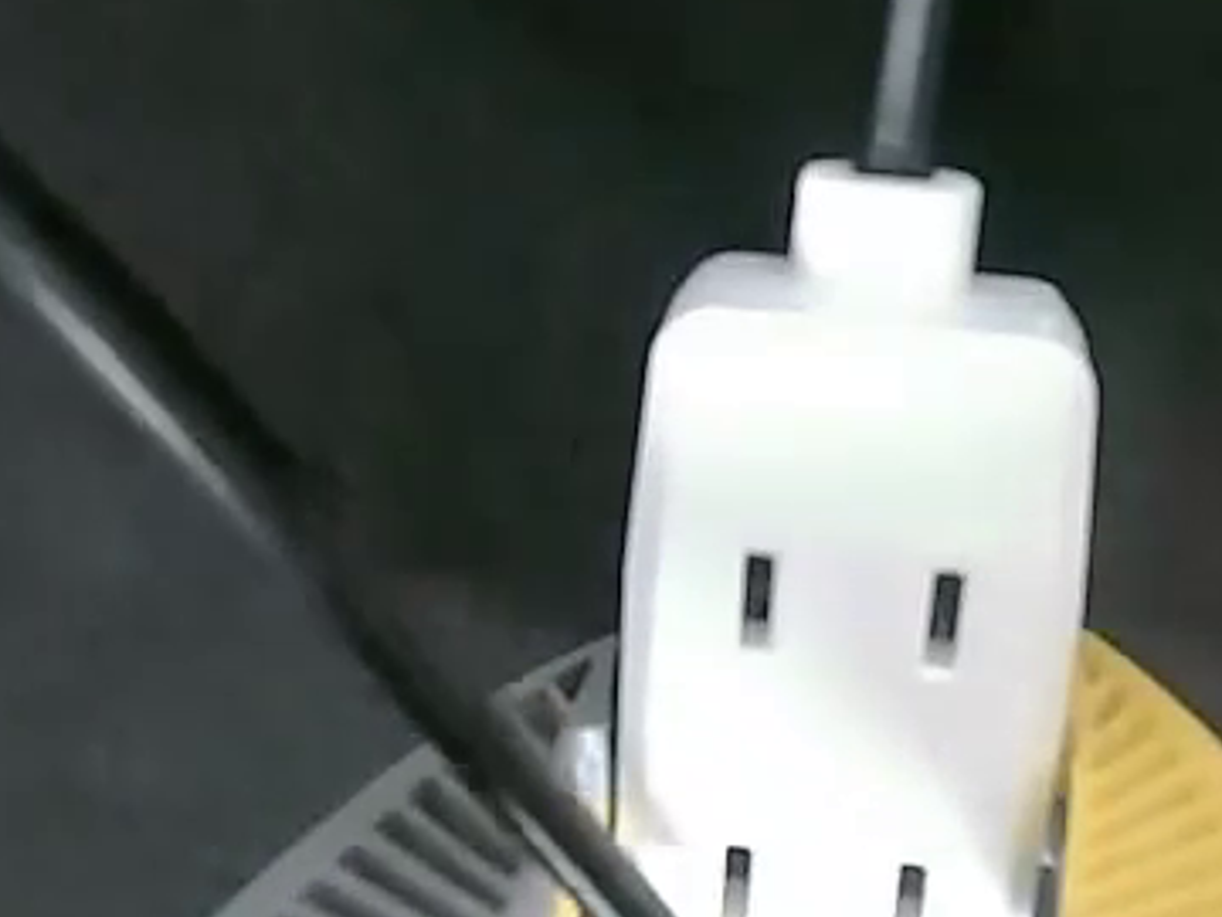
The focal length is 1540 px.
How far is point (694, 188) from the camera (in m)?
0.12
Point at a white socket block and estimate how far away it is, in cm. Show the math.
Pixel: (867, 456)
Edge pixels: (629, 553), (1082, 602)
Span in the image = √((1082 - 629)² + (602 - 553)²) = 456 px
Physical span ≈ 3.2 cm
Depth = focal length × physical span / span in the image = 1540 × 3.2 / 456 = 10.8 cm
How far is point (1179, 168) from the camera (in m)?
0.12
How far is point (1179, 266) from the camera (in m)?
0.12
